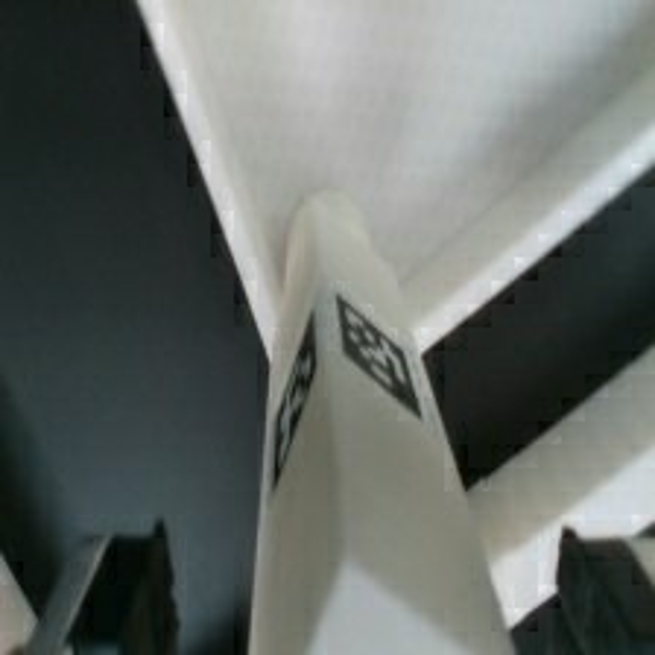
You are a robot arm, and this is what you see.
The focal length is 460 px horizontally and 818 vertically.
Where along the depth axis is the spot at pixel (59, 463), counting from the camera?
20.1 centimeters

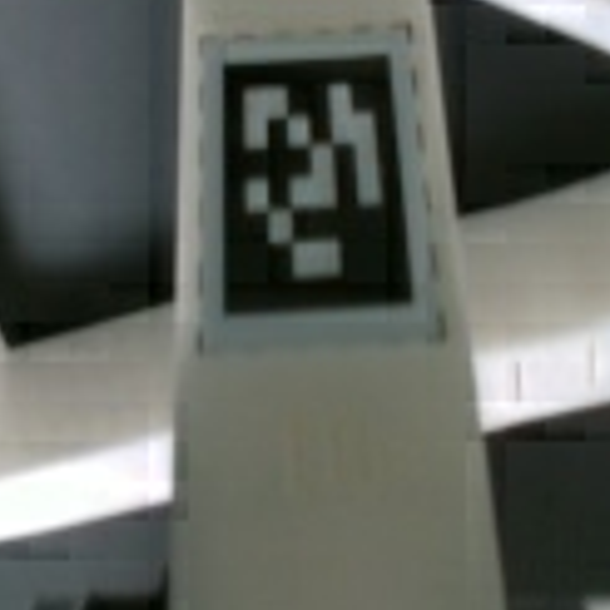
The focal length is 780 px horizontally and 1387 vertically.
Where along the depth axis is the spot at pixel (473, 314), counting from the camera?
22.8 centimeters

